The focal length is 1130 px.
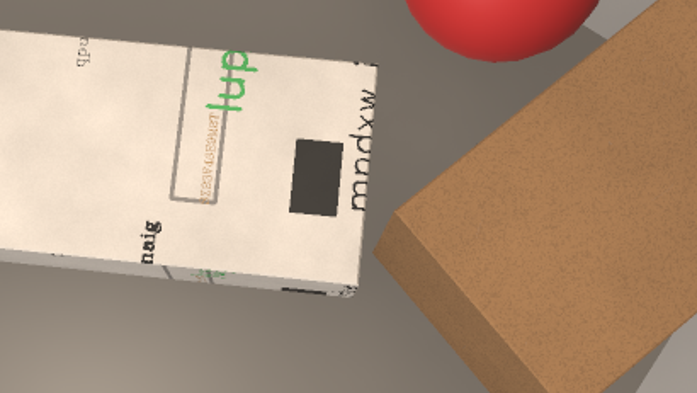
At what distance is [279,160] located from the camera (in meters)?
0.44

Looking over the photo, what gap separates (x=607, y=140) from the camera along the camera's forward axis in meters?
0.40

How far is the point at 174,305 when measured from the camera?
1.531 feet

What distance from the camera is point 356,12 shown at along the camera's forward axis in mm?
500

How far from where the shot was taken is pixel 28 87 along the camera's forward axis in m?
0.44

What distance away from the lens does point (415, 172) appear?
486mm

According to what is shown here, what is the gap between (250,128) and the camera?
0.45 meters

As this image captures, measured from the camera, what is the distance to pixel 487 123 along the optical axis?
493 mm

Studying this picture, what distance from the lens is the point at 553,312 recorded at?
1.276 feet
